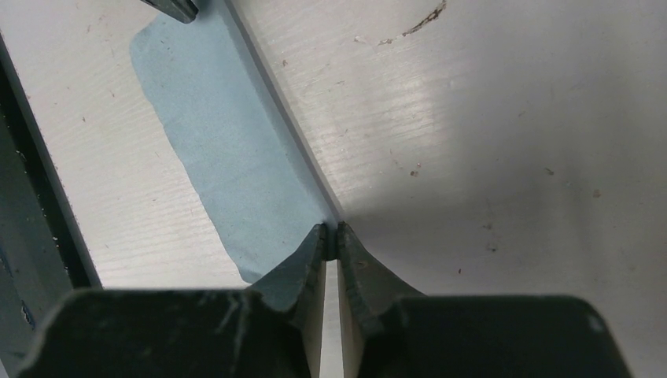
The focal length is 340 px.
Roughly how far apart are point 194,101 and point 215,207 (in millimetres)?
53

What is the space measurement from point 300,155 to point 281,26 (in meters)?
0.055

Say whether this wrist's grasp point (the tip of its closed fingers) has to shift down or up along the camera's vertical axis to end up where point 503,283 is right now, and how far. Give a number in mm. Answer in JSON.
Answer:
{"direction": "down", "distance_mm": 18}

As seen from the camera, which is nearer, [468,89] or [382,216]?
[468,89]

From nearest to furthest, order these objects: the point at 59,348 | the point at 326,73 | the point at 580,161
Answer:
the point at 59,348 < the point at 580,161 < the point at 326,73

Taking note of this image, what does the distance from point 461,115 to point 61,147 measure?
0.228 metres

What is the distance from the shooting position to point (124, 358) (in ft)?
0.096

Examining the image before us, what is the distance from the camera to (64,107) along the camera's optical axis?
198 mm

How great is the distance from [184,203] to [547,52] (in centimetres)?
17.5

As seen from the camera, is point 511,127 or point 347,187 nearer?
point 511,127

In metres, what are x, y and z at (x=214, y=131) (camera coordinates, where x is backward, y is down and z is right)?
(-0.164, -0.030, -0.058)

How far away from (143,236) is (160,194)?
1.25 inches

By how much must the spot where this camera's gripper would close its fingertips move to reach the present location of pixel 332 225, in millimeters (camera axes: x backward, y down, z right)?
(-3, -3, 1)

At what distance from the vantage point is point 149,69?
0.171 m

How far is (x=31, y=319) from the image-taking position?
261 millimetres

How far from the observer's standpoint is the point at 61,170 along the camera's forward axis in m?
0.210

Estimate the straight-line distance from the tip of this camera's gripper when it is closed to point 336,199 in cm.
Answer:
1.5

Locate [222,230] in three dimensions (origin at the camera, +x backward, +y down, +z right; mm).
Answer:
(-175, 20, -57)

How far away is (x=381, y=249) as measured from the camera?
14.8 cm

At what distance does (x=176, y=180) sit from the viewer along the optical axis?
18.0 cm

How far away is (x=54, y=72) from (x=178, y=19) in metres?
0.107

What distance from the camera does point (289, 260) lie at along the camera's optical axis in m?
0.100

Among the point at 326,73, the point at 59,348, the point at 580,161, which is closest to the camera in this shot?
the point at 59,348

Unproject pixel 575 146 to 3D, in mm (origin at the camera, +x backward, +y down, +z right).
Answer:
(-116, -16, 83)

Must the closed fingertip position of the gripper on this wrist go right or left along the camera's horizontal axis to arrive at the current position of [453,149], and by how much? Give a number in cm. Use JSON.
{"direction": "right", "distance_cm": 4.7}

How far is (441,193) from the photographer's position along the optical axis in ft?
0.441

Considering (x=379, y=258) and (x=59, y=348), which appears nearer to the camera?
(x=59, y=348)
